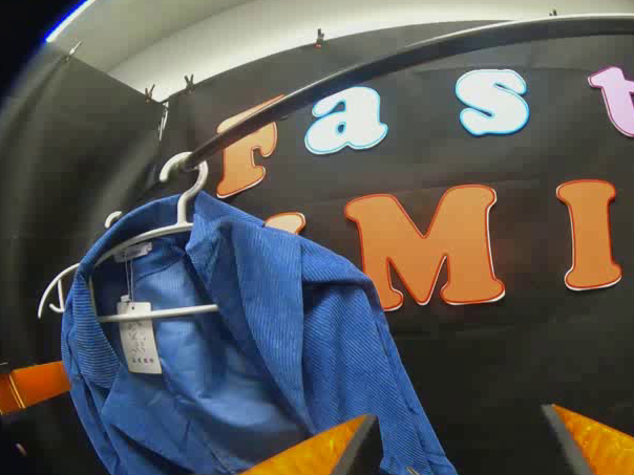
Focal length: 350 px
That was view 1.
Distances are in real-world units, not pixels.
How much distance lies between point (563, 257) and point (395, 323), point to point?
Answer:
44.5 cm
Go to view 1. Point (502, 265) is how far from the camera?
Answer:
67.9 cm
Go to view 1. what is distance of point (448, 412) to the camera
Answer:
69.3 cm
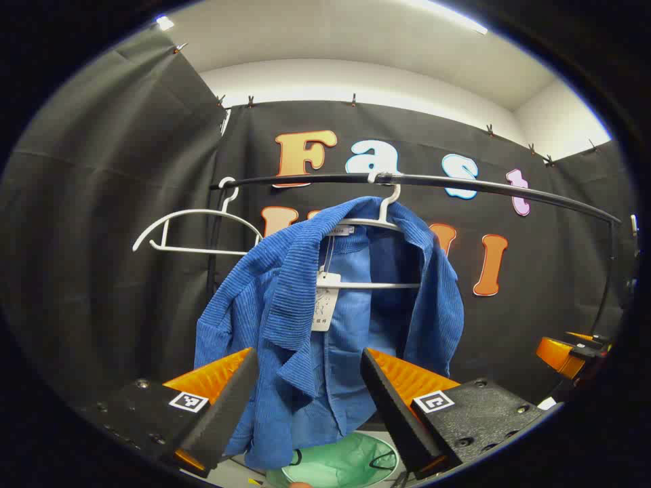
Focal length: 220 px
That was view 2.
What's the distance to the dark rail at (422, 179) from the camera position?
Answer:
27.9 cm
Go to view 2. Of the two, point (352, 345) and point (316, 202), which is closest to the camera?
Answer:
point (352, 345)
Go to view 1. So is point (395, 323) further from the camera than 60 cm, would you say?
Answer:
yep
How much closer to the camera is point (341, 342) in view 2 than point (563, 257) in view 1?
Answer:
31.9 cm
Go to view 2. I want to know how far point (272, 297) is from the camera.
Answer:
23.9 cm
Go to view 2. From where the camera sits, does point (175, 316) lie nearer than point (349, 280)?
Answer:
nope
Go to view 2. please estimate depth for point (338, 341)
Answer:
29.9 cm
